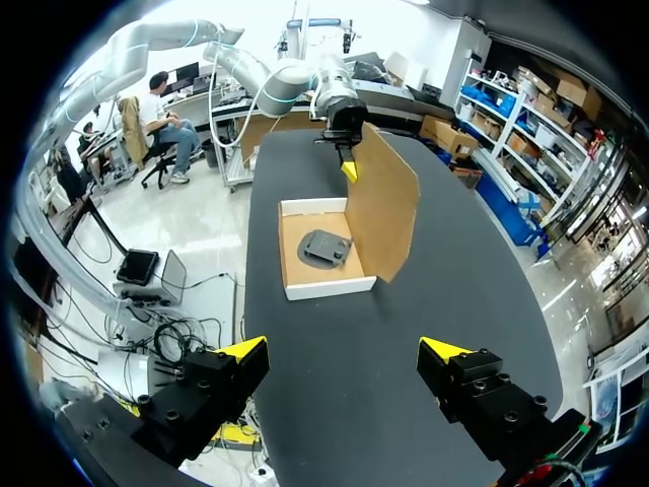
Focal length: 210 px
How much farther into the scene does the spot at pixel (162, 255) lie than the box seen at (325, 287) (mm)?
approximately 483 millimetres
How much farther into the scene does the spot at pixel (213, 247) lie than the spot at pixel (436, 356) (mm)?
approximately 1158 millimetres
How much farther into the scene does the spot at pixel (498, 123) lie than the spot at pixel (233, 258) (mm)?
approximately 592 millimetres
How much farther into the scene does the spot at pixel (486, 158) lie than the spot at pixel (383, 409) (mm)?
approximately 1767 millimetres
